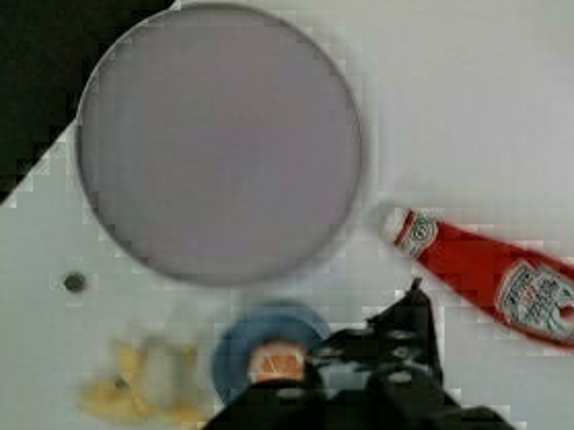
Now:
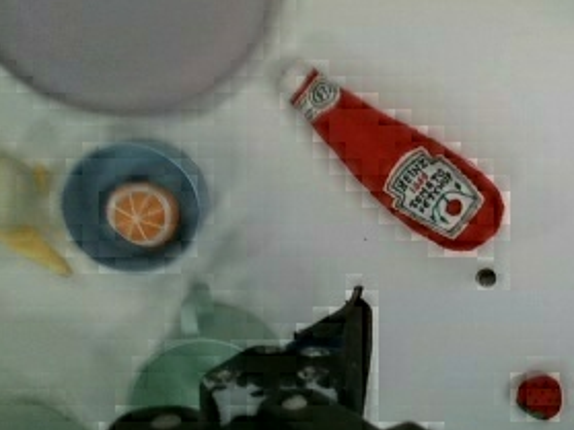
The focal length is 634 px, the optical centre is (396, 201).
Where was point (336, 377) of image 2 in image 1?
on the gripper
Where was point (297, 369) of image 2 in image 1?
on the gripper
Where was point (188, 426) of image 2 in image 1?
on the gripper
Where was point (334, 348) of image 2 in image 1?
on the gripper
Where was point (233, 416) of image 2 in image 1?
on the gripper
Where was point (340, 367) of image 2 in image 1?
on the gripper
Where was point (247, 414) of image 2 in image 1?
on the gripper
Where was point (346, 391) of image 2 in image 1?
on the gripper
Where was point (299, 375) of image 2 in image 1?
on the gripper
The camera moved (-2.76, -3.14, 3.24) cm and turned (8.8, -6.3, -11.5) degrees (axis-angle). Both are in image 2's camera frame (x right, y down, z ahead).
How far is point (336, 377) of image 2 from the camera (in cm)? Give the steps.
In image 1: it moves with the camera, so can't triangulate
Depth ~ 11.3 cm
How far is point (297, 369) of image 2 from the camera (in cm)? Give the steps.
In image 1: it moves with the camera, so can't triangulate
Depth ~ 11.7 cm
